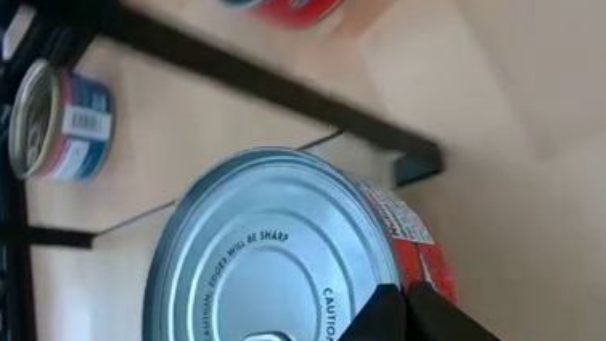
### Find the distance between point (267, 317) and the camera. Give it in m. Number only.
0.125

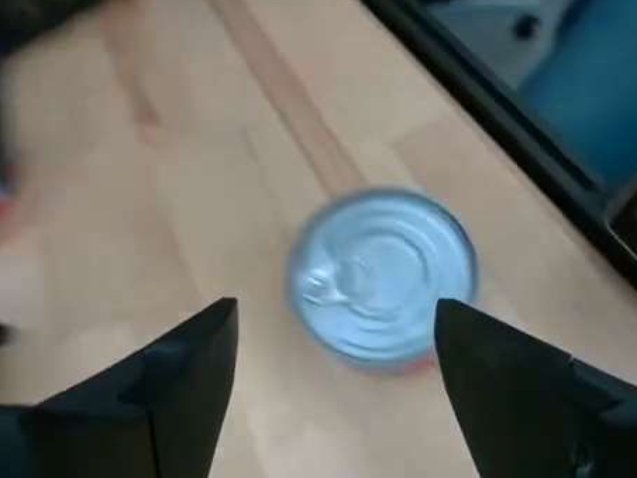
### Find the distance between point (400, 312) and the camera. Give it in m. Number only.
0.182

